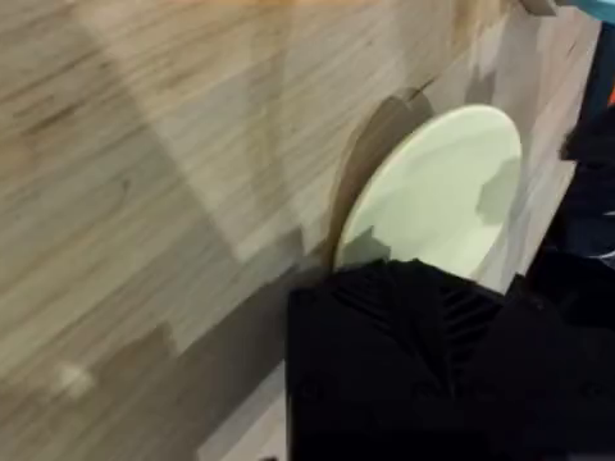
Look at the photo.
Ranking pixel column 68, row 291 and the plate seen at column 441, row 192 by distance from the camera, which comes out farther? Reply in plain English. -> The farther one is the plate seen at column 441, row 192.
Say which is more distant from the camera: pixel column 564, row 118 or pixel column 132, row 338. Reply in plain English. -> I'd go with pixel column 564, row 118.
how far away is pixel column 67, row 159 from the camera in this shot
Reply in plain English. -> That's 0.087 meters.
I need to know which of pixel column 482, row 53 and pixel column 160, row 146 is farther from the camera. Reply in plain English. -> Pixel column 482, row 53.
Compute the norm of the vector from the plate seen at column 441, row 192 to pixel column 68, row 291. Reply in plain English. -> I get 0.159 meters.
Please tell me the depth of pixel column 121, row 220 as seen from the camera. Reply in plain English. -> It's 0.101 meters away.
How far off is pixel column 160, row 146 from pixel column 482, row 53? Reply in plain English. -> roughly 0.237 meters
